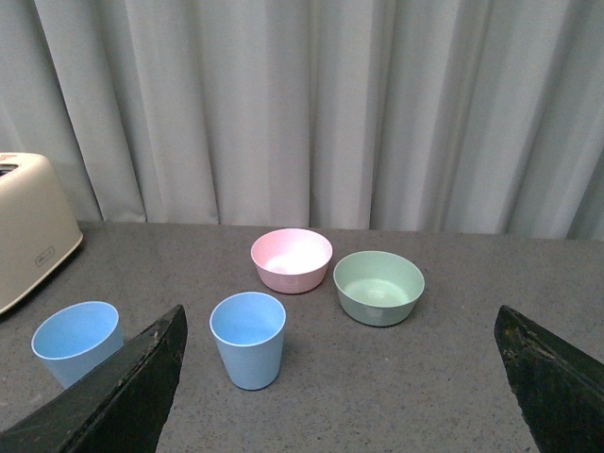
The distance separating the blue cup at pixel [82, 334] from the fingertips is 39.1 centimeters.
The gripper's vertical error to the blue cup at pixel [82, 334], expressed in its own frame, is 22.3 centimeters down.
